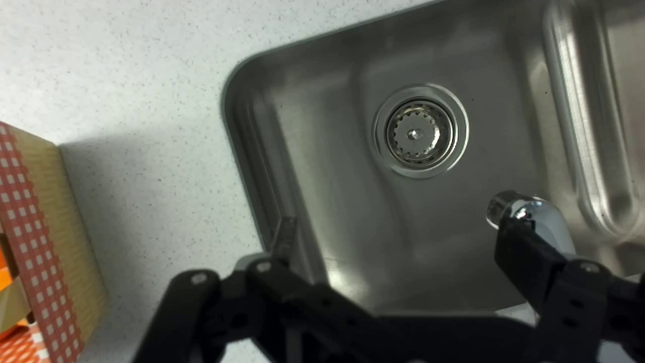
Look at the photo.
[request] From this vantage point, how far off is the slim curved chrome faucet nozzle at (550, 222), in cm?
[reply] approximately 16.4 cm
[request] Given the spot at pixel (253, 134) and the spot at pixel (171, 209), return the one closer to the camera.
[reply] the spot at pixel (171, 209)
[request] Which is nearer to the camera, would you say: the spot at pixel (613, 119) or the spot at pixel (43, 97)?
[reply] the spot at pixel (43, 97)
[request] Estimate how far from the lens the spot at pixel (588, 207) is. I need it in cm.
[reply] approximately 44.2 cm
[request] What distance is the spot at pixel (178, 148) from the camera at, in cm?
[reply] approximately 30.6 cm
[request] Please tell me the depth of the spot at pixel (518, 174) as seen from the camera. I need it in cm.
[reply] approximately 46.0 cm
